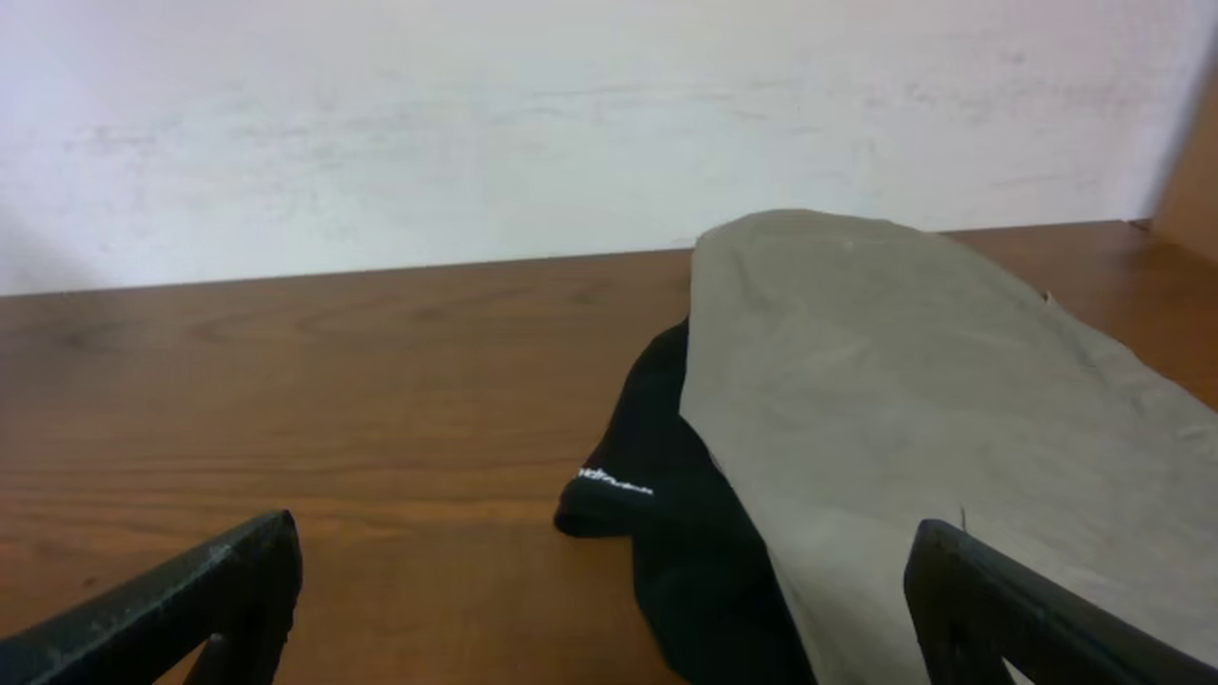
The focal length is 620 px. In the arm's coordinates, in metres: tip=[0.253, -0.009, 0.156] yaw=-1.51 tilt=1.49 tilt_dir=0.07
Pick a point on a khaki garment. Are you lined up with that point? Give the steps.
Khaki garment: at (903, 398)
Spot straight below the gripper: below the image
Error right in the image ≈ 0.140 m
Error up in the image ≈ 0.193 m
Image right, in the arm's axes = (cos(yaw), sin(yaw)) = (cos(-1.51), sin(-1.51)) = (0.061, -0.998)
Image up, in the arm's axes = (-sin(yaw), cos(yaw)) = (0.998, 0.061)
Move = error right × image right + error up × image up = 0.140 × (0.061, -0.998) + 0.193 × (0.998, 0.061) = (0.201, -0.128) m
Target = tip + move = (0.253, -0.009) + (0.201, -0.128) = (0.454, -0.137) m
Distance to move = √(0.201² + (-0.128)²) = 0.238 m
Lined up (within 0.02 m)? 0.238 ≥ 0.02, so no
